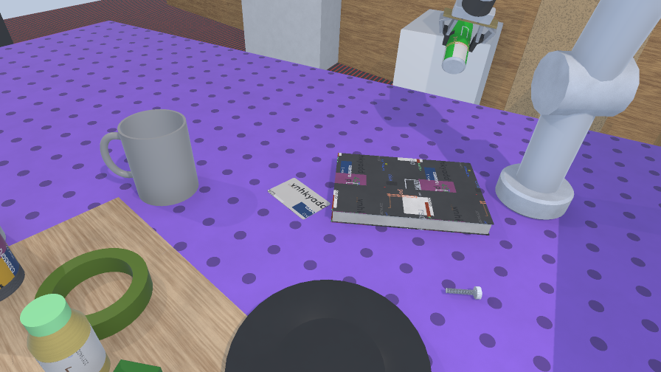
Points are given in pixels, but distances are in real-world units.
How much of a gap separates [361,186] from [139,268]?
0.309 meters

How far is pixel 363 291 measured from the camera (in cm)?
42.7

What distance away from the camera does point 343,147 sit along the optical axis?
703mm

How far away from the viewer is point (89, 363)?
1.087ft

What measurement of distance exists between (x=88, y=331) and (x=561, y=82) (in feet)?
1.827

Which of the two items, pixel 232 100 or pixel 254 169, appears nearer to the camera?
pixel 254 169

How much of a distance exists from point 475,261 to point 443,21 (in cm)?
57.8

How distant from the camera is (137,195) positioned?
56.9 cm

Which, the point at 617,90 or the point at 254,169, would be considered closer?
the point at 617,90

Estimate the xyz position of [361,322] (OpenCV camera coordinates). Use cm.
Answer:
(3.3, 14.3, 40.7)

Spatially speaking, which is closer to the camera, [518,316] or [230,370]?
[230,370]

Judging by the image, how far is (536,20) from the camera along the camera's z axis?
1204 mm

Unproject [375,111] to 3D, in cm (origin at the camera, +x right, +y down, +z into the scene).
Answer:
(9.7, -16.0, 82.7)

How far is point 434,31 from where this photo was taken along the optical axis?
210.7 cm

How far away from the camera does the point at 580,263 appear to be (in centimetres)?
49.9

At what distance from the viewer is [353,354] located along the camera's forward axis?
0.380 meters

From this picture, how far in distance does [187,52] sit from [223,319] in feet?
2.861
